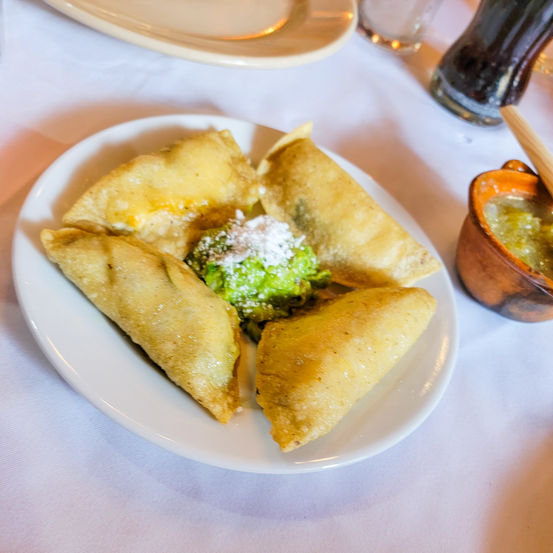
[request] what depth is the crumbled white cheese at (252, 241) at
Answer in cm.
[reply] 36.1 cm
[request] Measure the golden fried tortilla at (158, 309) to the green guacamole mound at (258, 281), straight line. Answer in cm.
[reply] 6.3 cm
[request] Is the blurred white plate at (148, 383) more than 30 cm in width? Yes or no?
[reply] no
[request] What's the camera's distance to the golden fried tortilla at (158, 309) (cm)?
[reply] 32.5 cm
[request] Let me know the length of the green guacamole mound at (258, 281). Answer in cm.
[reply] 8.1 cm
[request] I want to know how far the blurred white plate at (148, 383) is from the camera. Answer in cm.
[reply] 30.1 cm
